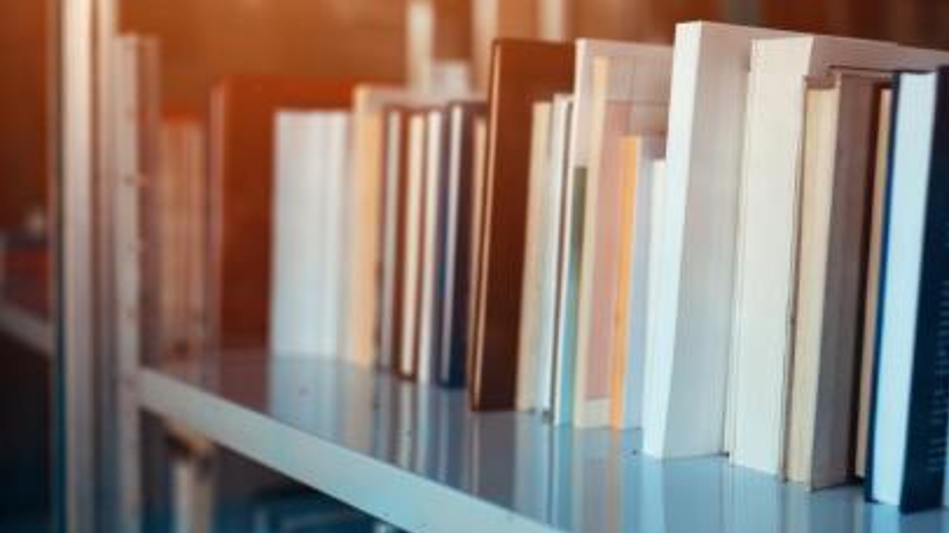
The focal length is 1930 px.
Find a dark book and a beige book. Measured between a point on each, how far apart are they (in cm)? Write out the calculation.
Dark book: at (931, 265), depth ≈ 91.5 cm
Beige book: at (870, 286), depth ≈ 95.3 cm
Difference in the image plane ≈ 2.6 cm
Depth difference = 95.3 - 91.5 = 3.8 cm
Straight-line distance = √(difference in the image plane² + depth difference²) = √(2.6² + 3.8²) = 4.6 cm
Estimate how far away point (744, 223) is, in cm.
100.4
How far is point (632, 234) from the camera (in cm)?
108.0
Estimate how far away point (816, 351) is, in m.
0.956
